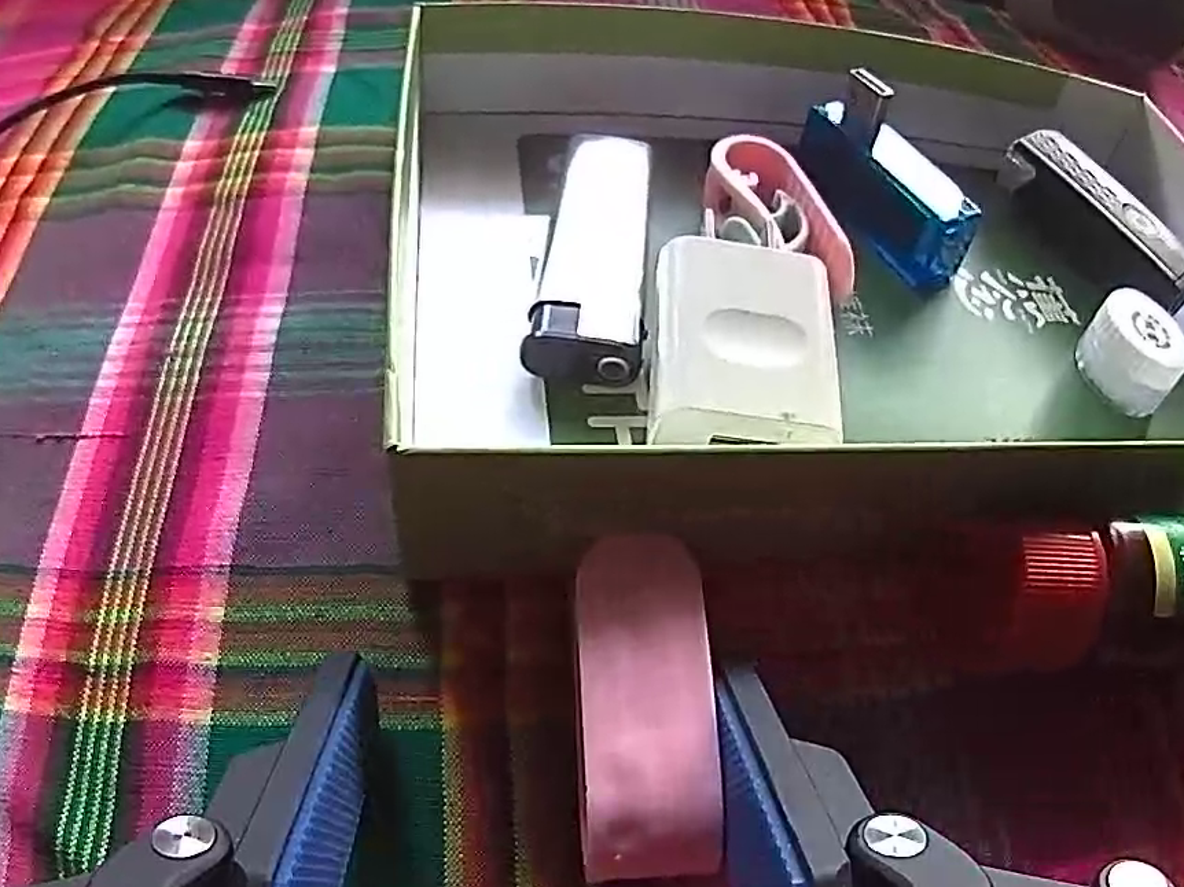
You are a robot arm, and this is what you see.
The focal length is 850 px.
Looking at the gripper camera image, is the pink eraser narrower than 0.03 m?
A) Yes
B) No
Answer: A) Yes
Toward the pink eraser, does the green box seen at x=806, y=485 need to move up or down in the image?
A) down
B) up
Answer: A) down
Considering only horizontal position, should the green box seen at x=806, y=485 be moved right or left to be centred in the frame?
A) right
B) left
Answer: B) left
